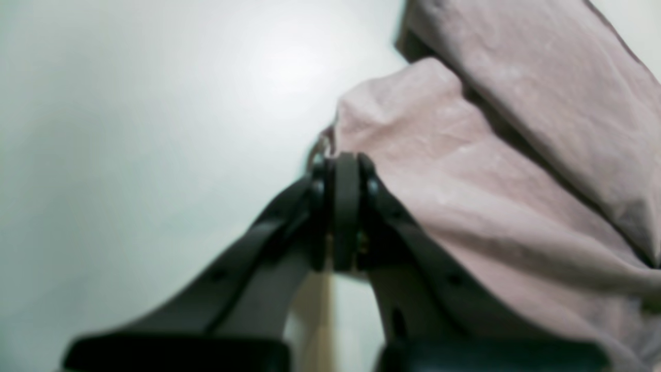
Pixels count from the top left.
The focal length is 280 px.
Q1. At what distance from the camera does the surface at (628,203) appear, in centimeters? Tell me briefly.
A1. Measured from the camera, the surface at (628,203) is 18.6cm away.

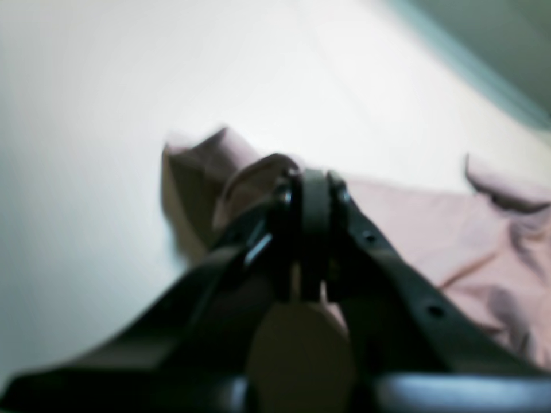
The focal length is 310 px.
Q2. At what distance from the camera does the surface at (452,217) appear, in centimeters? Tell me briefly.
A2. Measured from the camera, the surface at (452,217) is 40.7cm away.

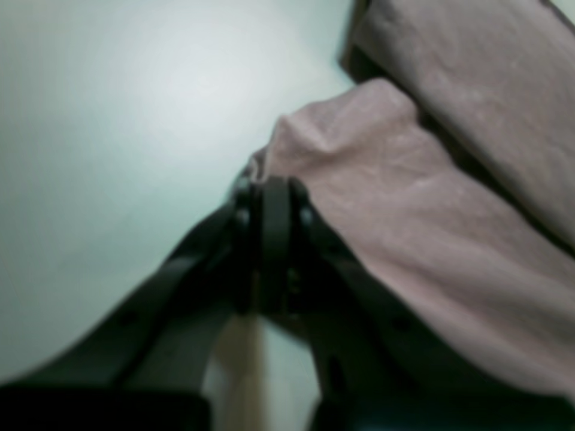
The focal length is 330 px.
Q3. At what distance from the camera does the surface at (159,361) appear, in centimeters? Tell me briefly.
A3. Measured from the camera, the surface at (159,361) is 5.9cm away.

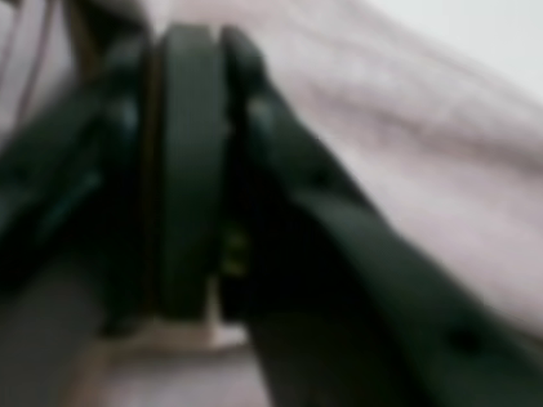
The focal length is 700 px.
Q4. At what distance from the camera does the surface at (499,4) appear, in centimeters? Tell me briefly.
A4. Measured from the camera, the surface at (499,4) is 18.6cm away.

